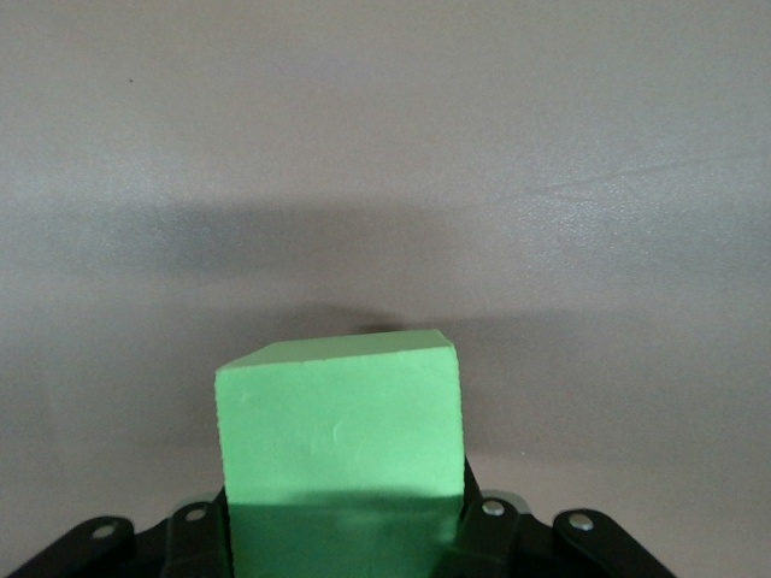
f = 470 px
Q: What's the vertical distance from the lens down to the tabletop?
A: ~0.204 metres
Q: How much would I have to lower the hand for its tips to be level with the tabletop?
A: ~0.052 metres
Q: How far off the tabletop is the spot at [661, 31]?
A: ~0.000 metres
